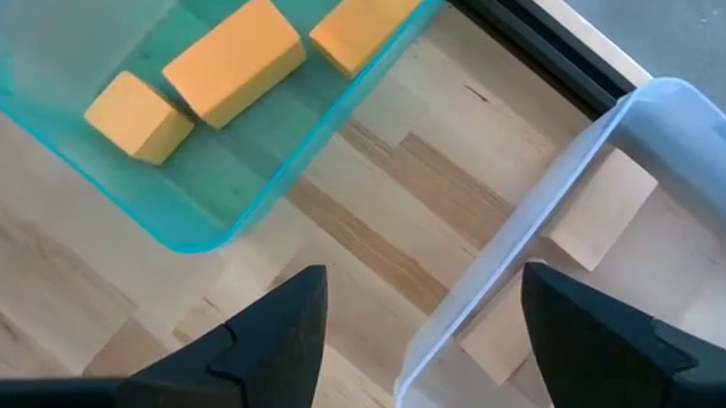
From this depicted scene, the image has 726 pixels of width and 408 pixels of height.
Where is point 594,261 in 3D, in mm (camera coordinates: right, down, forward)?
(121, 30, 232)

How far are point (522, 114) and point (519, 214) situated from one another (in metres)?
0.060

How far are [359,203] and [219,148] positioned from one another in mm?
80

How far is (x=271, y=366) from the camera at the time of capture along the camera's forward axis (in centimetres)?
6.9

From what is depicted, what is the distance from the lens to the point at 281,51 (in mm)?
221

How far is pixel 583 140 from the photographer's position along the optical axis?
0.221 metres

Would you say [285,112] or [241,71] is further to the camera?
[285,112]

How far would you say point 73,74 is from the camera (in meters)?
0.238

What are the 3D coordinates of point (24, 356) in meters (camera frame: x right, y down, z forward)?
(-0.170, 0.077, 0.238)

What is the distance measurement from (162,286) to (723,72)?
57.42 inches

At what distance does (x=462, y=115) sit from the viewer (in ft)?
0.830

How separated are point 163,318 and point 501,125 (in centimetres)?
20.7

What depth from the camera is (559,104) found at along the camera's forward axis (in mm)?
254

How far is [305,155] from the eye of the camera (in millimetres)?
221

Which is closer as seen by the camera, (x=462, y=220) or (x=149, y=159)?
(x=149, y=159)

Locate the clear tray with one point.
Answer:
[470, 404]

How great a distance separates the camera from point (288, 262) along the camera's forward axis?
246 mm

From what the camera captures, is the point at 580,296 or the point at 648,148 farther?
the point at 648,148
